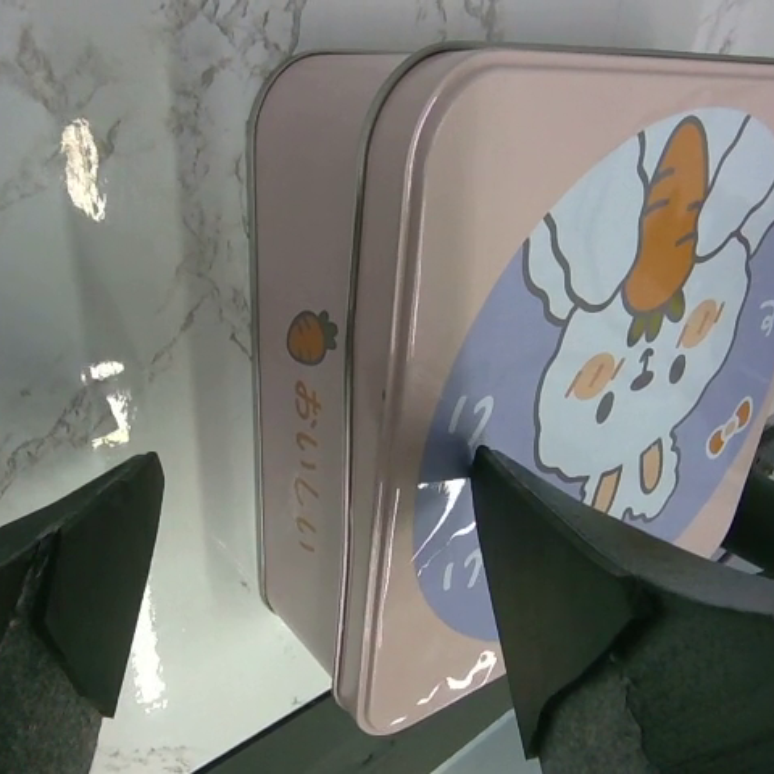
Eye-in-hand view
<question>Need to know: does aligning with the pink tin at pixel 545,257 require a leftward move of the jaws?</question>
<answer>No.</answer>
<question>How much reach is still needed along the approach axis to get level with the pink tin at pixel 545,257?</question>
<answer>Around 2.7 cm forward.</answer>
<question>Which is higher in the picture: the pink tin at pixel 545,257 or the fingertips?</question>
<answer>In the picture, the pink tin at pixel 545,257 appears higher than the fingertips.</answer>
